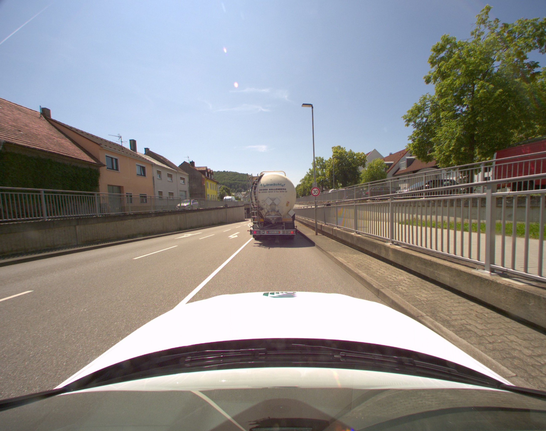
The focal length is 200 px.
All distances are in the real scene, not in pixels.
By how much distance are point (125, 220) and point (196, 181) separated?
4069 centimetres

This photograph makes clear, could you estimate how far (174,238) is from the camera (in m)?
13.9

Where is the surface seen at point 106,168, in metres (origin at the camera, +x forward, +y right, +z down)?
(20.30, -16.98, -4.50)

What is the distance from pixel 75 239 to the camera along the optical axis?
984 centimetres

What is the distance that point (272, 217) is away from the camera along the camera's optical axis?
9.93 metres

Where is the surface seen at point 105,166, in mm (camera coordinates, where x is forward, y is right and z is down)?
(19427, -16327, -4484)

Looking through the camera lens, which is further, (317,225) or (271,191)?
(317,225)

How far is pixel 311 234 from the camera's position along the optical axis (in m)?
13.6

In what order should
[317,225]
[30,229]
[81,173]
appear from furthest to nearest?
[81,173] → [317,225] → [30,229]

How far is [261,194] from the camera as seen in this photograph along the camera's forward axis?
33.8 ft

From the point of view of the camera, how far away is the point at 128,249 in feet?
30.9

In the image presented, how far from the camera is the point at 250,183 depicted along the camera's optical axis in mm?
11152

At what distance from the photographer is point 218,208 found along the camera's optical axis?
3408 cm

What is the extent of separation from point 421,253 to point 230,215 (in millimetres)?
40241

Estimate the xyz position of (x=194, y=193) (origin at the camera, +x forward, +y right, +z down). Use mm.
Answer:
(51556, -20849, -5147)

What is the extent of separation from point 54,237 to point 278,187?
1015 cm

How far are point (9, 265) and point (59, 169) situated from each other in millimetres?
12805

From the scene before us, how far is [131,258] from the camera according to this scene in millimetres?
7541

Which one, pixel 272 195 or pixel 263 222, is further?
pixel 263 222

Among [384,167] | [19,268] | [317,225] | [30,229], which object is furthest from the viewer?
[384,167]

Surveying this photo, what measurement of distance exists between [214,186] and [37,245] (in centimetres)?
5363

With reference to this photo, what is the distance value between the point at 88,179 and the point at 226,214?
22308 mm
